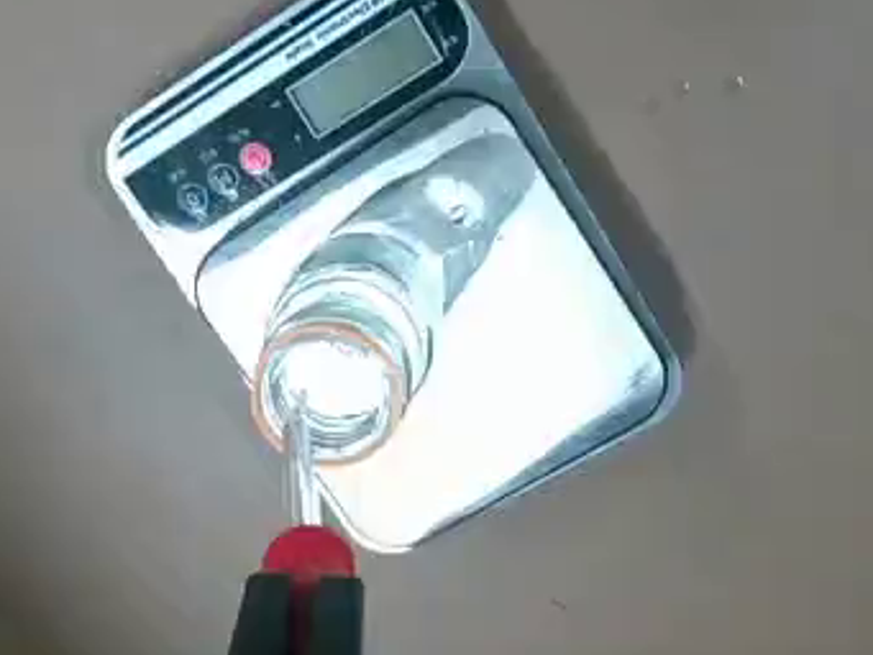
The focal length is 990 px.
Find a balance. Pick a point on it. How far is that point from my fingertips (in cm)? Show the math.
Where the fingertips would meet: pixel (310, 622), depth ≈ 15.6 cm
Balance: pixel (364, 136), depth ≈ 36.4 cm
Ahead = object depth - fingertip depth = 36.4 - 15.6 = 20.8 cm
Right of the fingertips ≈ 0.9 cm
Down from the fingertips ≈ -10.5 cm
Total distance = sqrt(ahead^2 + right^2 + down^2) = sqrt(20.8^2 + 0.9^2 + (-10.5)^2) = 23.3 cm
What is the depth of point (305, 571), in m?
0.149
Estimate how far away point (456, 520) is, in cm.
39.9
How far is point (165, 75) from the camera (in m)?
0.384
